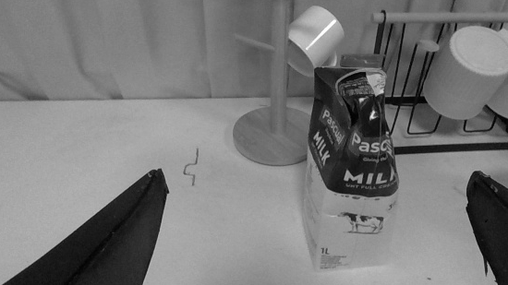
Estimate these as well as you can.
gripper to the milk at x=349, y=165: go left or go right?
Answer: Right, as far as I can tell.
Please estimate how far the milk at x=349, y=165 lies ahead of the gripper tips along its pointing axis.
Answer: Something like 5.3 in.
